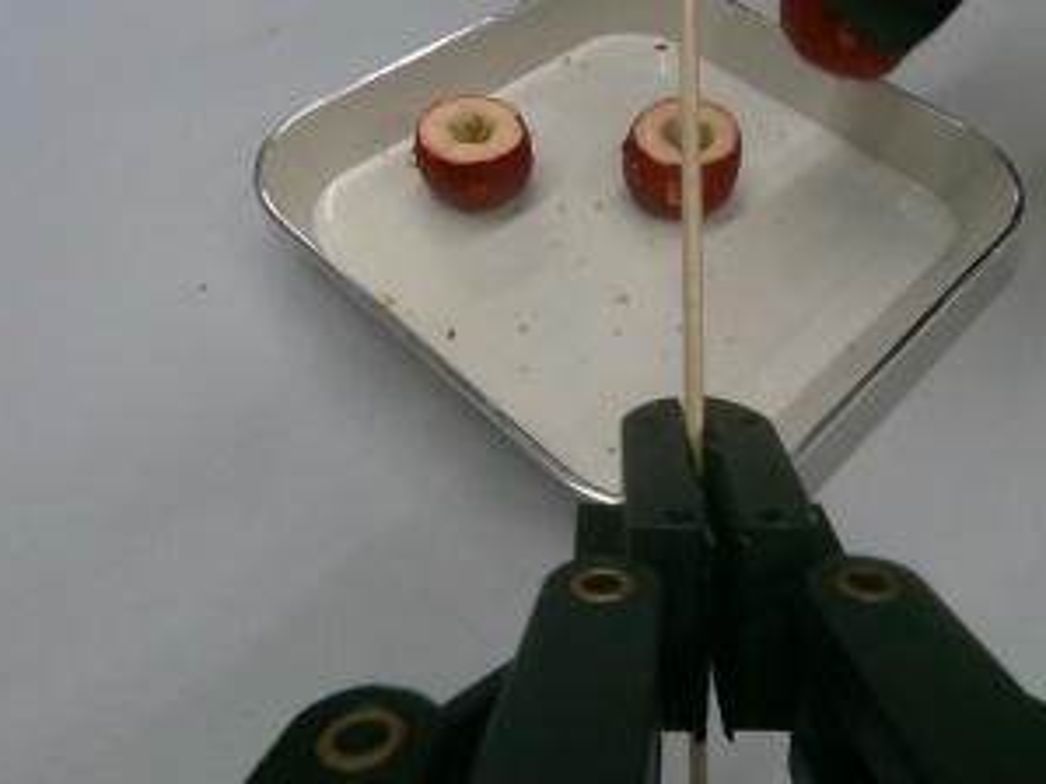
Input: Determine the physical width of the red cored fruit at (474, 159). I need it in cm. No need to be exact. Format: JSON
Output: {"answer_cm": 3}
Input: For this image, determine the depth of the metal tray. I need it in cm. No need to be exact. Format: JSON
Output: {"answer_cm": 20}
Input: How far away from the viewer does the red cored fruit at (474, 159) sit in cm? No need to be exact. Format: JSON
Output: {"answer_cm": 18}
